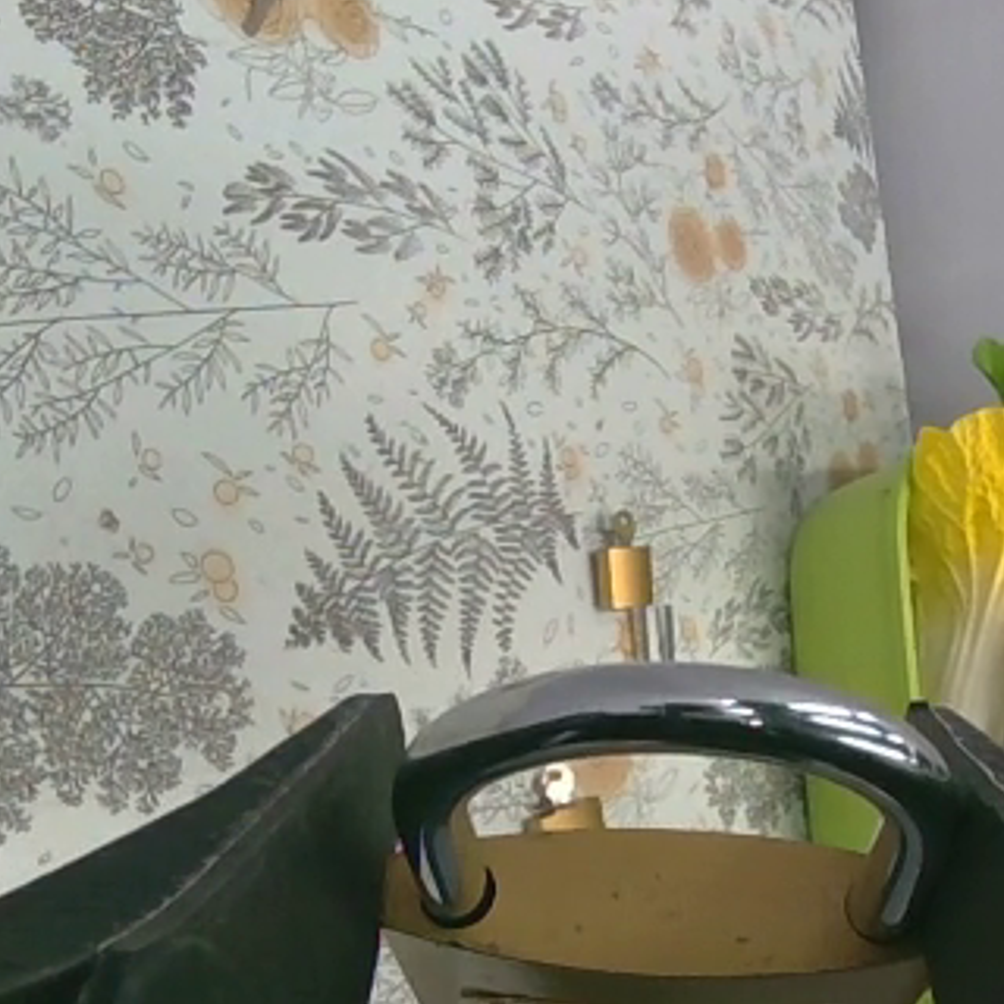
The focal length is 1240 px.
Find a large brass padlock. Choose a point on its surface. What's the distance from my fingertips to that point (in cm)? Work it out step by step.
Where the fingertips would meet: pixel (654, 731), depth: about 14.9 cm
Large brass padlock: pixel (603, 945), depth: about 14.0 cm
Forward = object depth - fingertip depth = 14.0 - 14.9 = -0.9 cm
Right of the fingertips: about -0.6 cm
Down from the fingertips: about 2.3 cm
Total distance = sqrt(forward^2 + right^2 + down^2) = sqrt((-0.9)^2 + (-0.6)^2 + 2.3^2) = 2.5 cm
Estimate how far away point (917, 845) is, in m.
0.13
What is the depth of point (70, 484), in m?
0.34
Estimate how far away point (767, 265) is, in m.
0.69
